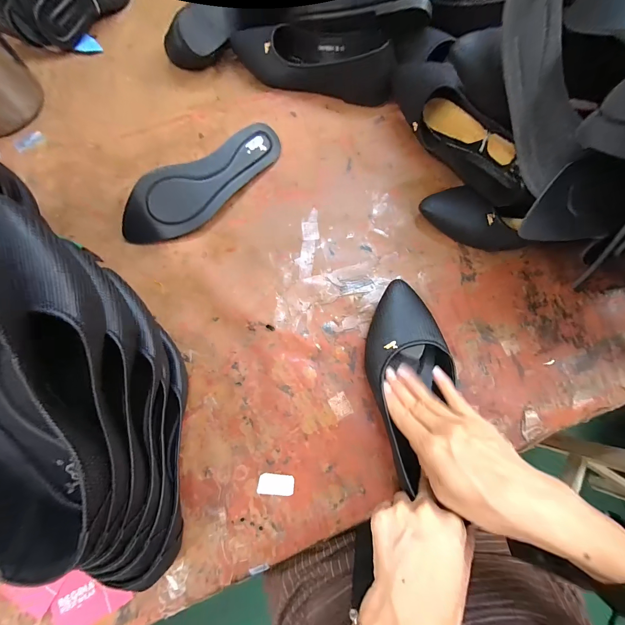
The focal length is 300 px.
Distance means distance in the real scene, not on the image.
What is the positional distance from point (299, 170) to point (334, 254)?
0.141 metres

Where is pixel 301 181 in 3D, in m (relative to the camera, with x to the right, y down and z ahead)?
(-0.017, -0.189, 0.430)

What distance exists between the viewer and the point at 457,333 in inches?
14.80

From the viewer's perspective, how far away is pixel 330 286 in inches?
15.51

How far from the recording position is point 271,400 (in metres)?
0.358

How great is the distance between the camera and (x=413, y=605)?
218mm

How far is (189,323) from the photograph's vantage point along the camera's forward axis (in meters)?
0.376

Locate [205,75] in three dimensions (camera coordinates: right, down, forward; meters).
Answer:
(-0.176, -0.388, 0.488)

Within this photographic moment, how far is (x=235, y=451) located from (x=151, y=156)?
423 millimetres

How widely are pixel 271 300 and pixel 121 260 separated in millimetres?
204

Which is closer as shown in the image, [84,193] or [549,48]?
[549,48]

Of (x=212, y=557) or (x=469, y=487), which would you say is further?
(x=212, y=557)

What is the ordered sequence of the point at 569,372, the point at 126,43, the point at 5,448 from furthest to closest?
the point at 126,43
the point at 569,372
the point at 5,448

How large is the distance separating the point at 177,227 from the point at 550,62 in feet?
1.454

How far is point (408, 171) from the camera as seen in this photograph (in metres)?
0.441

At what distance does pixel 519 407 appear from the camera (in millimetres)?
355

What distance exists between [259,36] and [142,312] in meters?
0.440

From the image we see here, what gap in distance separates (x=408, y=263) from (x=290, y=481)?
30.9 cm

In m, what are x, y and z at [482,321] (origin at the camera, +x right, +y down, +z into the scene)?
(0.218, 0.011, 0.382)

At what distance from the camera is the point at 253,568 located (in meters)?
0.311

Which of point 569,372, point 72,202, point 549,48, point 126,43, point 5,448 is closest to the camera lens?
point 5,448

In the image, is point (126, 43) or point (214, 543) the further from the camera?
point (126, 43)

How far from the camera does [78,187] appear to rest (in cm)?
41.7
